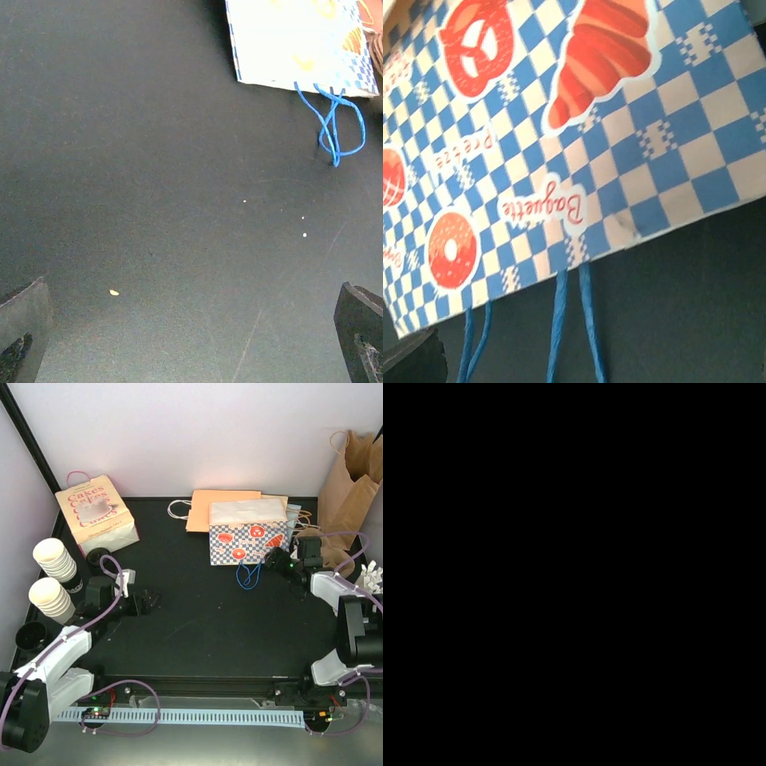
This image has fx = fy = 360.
[request] Still short of the blue-and-white checkered bakery bag near 578,139 after the jaws advance 4 cm straight ahead?
[reply] yep
[request] Which way and how far, horizontally and vertically, to line the fingers up with the blue-and-white checkered bakery bag near 578,139 in centimetres? Leave out the unit. Count right and down as positive.
[reply] (-1.0, -3.9)
